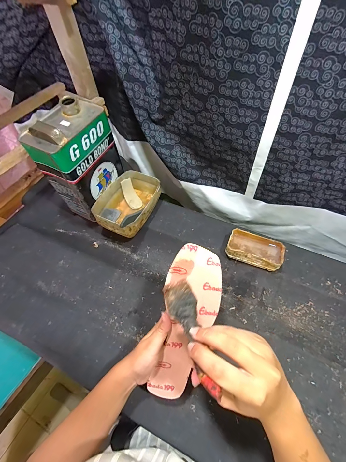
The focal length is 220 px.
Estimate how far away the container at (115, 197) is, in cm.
59.7
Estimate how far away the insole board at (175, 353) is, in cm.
33.6
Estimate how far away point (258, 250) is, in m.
0.514
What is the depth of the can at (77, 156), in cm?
53.8
